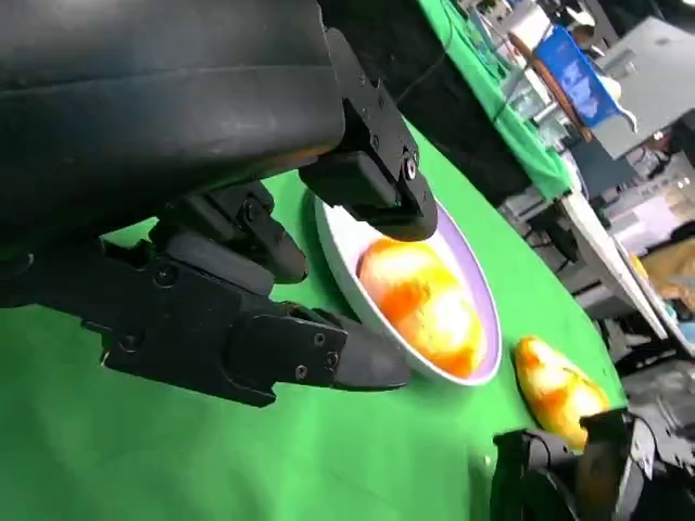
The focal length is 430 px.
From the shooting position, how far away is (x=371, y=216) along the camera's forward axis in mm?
144

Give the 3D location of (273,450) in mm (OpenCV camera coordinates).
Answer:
(-33, 79, 177)

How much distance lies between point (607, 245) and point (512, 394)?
1166 millimetres

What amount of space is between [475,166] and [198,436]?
3.168 ft

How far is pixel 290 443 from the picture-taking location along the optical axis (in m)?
0.185

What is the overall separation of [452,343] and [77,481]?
0.187 metres

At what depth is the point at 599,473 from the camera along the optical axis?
0.708 feet

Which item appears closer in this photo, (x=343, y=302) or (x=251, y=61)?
(x=251, y=61)

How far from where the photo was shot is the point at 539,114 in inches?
39.89

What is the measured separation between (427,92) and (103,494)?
926 mm

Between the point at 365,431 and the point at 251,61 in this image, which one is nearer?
the point at 251,61

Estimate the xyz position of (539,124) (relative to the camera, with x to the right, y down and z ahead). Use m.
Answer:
(0.449, -0.336, 1.029)

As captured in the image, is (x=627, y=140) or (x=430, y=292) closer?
(x=430, y=292)

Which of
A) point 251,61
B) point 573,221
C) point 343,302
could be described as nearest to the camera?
point 251,61

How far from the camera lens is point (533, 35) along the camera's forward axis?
1.849 meters

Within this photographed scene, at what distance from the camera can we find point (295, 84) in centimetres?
7.7

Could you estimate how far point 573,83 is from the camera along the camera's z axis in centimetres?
95.8

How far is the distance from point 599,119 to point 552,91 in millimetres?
130

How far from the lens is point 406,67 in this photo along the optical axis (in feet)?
2.898

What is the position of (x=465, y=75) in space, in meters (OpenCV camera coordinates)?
(0.230, -0.386, 0.876)

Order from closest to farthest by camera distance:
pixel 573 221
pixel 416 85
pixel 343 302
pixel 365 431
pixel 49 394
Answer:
1. pixel 49 394
2. pixel 365 431
3. pixel 343 302
4. pixel 416 85
5. pixel 573 221

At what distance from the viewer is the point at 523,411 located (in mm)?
368

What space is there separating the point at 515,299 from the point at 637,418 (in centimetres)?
29.7
